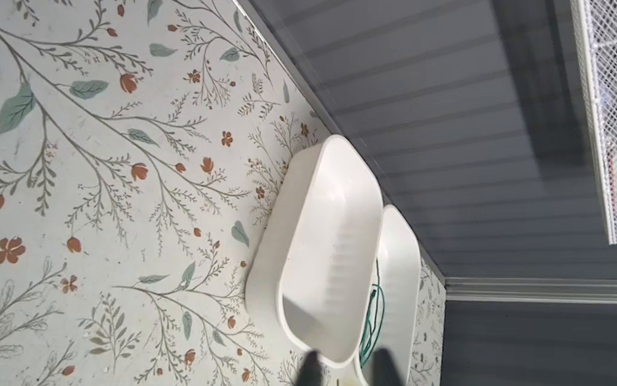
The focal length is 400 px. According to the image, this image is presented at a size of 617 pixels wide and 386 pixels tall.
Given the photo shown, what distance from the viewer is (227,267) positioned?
443 millimetres

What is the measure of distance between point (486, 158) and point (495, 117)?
94 millimetres

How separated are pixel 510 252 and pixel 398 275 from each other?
1.027 ft

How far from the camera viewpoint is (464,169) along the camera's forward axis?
674 mm

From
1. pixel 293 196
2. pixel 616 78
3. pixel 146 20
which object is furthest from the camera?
pixel 293 196

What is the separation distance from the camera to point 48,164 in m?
0.315

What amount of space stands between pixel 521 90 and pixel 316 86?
0.980ft

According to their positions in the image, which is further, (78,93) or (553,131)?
(553,131)

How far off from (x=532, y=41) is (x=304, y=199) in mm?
327

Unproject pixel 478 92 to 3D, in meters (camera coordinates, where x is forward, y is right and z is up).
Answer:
(0.533, 0.241, 0.133)

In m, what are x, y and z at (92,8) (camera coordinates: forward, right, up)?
(0.343, -0.181, 0.148)

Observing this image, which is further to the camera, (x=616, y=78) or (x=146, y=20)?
(x=146, y=20)

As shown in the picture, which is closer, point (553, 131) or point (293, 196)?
point (293, 196)

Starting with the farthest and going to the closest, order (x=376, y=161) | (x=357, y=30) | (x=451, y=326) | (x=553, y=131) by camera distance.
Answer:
(x=451, y=326)
(x=376, y=161)
(x=553, y=131)
(x=357, y=30)

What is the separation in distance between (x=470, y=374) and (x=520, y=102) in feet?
2.060

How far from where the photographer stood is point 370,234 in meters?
0.578

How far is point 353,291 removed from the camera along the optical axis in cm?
54.4

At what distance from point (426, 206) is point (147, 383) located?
0.583 m

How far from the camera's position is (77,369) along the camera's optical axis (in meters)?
0.325

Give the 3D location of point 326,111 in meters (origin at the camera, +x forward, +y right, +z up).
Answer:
(0.640, 0.031, 0.125)

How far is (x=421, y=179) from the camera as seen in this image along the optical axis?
732mm

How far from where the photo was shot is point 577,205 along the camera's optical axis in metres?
0.659

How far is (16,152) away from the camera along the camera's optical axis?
29.9 centimetres
